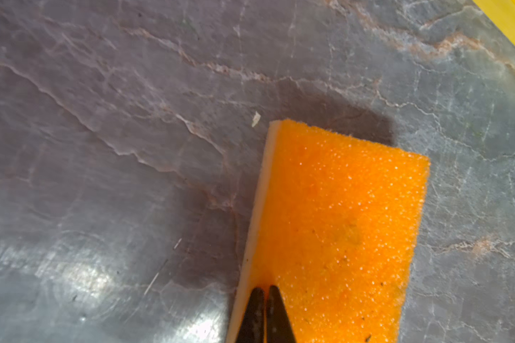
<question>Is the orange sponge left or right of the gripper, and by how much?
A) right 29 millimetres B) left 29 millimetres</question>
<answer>A)</answer>
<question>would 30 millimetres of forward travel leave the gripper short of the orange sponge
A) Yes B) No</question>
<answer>B)</answer>
